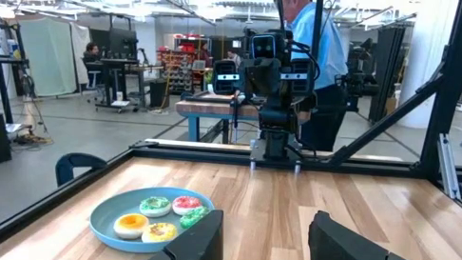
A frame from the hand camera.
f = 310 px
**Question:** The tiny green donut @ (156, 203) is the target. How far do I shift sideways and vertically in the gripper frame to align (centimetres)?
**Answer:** left 15.9, down 16.8

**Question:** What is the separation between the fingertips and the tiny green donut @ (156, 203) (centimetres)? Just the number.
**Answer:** 44.0

